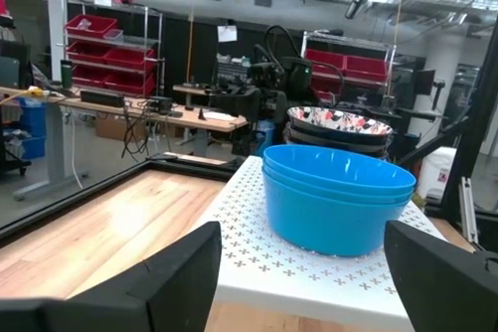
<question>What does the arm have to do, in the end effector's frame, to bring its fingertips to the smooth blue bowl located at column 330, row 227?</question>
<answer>Right by 2.6 cm; down by 5.0 cm; forward by 10.2 cm.</answer>
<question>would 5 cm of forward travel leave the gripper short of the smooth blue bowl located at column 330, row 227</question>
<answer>Yes.</answer>
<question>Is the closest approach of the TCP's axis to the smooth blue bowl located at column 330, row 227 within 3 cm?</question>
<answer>No.</answer>
